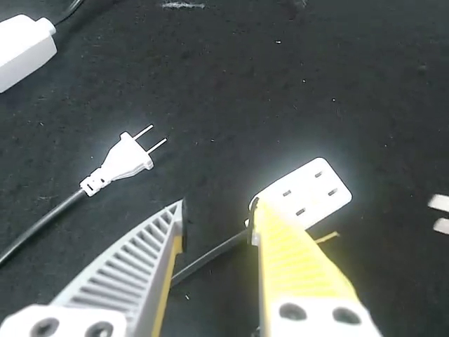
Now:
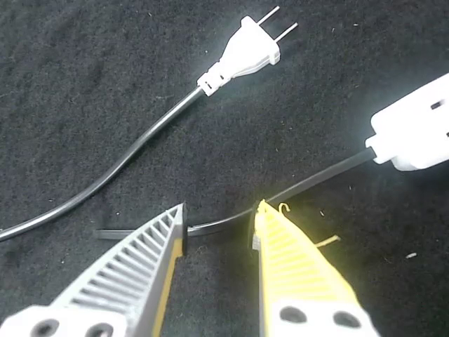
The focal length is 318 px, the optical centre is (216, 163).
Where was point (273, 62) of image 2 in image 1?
[148, 168]
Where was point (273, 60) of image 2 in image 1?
[148, 166]
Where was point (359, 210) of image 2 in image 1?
[218, 292]
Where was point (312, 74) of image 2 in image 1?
[180, 177]
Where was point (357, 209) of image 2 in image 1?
[217, 291]
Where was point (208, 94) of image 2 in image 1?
[90, 195]
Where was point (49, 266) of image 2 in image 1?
out of view
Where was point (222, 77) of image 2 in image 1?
[102, 180]
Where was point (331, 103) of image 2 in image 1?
[195, 200]
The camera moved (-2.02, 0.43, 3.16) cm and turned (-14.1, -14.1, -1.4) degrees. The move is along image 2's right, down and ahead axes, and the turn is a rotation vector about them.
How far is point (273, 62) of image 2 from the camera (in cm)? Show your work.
Match in image 1: (148, 168)
Lens distortion: small
Corrected for the turn = (148, 168) rotated by (14.1, 14.1, 1.4) degrees = (228, 88)
Parallax in x = 228 - 273 = -45 px
Pixels from centre = 228 - 216 = 12 px
Depth = (focal length * move right - pixels from centre * move ahead) / parallax = (318 * (-2.02) - 12 * 3.16) / (-45) = (-642.36 - 37.92) / (-45) = -680.28 / (-45) = 15.1 cm
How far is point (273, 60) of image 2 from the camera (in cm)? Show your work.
Match in image 1: (148, 166)
Lens distortion: small
Corrected for the turn = (148, 166) rotated by (14.1, 14.1, 1.4) degrees = (228, 86)
Parallax in x = 228 - 273 = -45 px
Pixels from centre = 228 - 216 = 12 px
Depth = (focal length * move right - pixels from centre * move ahead) / parallax = (318 * (-2.02) - 12 * 3.16) / (-45) = (-642.36 - 37.92) / (-45) = -680.28 / (-45) = 15.1 cm
